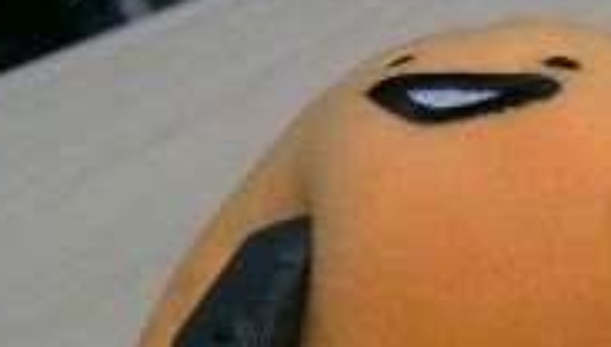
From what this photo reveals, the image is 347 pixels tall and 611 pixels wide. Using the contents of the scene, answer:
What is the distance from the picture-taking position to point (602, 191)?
8.2 centimetres

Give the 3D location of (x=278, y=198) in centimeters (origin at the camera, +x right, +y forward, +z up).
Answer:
(-0.4, 12.1, -0.4)

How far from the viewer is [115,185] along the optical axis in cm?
32.7

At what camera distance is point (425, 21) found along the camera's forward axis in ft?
1.23

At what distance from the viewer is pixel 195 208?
0.30 metres

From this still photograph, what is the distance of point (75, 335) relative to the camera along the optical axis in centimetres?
26.7

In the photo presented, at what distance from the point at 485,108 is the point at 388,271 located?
0.03 meters

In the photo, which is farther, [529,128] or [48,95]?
[48,95]

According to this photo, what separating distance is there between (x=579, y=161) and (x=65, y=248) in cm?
25.4

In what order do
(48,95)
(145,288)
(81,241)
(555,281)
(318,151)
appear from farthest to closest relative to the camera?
1. (48,95)
2. (81,241)
3. (145,288)
4. (318,151)
5. (555,281)

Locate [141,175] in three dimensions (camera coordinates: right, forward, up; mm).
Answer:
(-67, 329, -1)

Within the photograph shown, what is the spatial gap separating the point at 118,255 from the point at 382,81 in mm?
199

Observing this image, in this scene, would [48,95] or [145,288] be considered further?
[48,95]

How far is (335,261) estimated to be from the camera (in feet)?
0.29

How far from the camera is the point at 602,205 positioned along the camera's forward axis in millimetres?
81

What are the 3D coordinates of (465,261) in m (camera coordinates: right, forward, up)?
(0.018, 0.081, -0.010)

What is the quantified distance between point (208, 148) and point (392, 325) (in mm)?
257

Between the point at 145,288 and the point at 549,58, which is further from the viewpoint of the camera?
the point at 145,288

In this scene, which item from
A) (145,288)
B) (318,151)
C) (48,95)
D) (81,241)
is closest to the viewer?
(318,151)

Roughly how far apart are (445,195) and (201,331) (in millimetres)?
32

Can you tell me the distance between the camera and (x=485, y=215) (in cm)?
8.3

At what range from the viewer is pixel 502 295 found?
0.08 m
